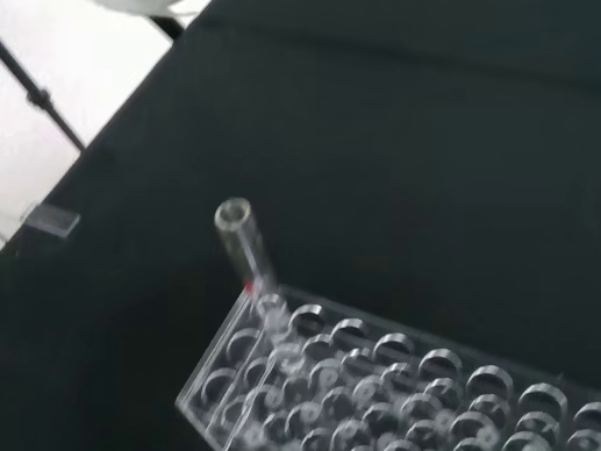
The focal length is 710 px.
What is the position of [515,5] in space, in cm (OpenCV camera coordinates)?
(17.6, -18.0, 58.3)

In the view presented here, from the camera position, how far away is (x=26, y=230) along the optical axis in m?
0.539

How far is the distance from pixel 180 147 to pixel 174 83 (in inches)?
3.06

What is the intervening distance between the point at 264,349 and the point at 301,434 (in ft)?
0.171

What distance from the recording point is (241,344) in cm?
38.1

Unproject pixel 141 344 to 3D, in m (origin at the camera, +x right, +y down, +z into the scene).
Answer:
(-0.102, 0.077, 0.458)

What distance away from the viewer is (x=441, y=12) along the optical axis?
596 mm

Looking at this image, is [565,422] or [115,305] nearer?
[565,422]

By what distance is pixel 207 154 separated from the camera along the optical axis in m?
0.550

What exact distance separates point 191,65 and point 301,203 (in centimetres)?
19.5

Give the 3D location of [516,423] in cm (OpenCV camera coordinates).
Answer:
(11.5, 10.5, 37.4)

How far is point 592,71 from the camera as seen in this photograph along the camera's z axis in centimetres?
52.2

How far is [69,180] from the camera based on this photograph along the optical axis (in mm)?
563

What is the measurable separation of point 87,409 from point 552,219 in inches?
12.35

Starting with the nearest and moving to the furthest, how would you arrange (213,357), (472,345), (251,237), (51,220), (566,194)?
(251,237)
(213,357)
(472,345)
(566,194)
(51,220)

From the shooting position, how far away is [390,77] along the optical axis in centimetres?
56.1

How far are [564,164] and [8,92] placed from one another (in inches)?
45.77

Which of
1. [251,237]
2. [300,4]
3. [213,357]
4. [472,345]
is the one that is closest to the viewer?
[251,237]

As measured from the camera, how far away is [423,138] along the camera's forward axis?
515mm

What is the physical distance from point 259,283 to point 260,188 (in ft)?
0.577

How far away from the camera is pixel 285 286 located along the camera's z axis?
463mm

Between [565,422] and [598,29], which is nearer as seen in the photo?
[565,422]

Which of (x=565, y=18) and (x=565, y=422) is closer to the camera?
(x=565, y=422)
